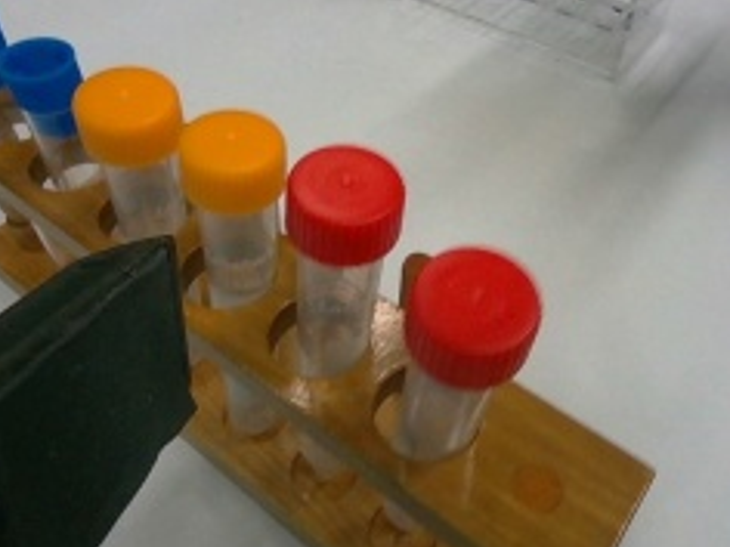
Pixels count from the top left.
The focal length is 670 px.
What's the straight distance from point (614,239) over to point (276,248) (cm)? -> Approx. 17.9 centimetres
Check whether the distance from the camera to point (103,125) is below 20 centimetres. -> Yes
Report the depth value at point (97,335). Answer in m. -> Approx. 0.072 metres
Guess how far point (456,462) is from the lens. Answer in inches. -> Approx. 5.3 inches
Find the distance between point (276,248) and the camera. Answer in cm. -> Approx. 16.1 centimetres
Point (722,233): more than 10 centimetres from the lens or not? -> Yes
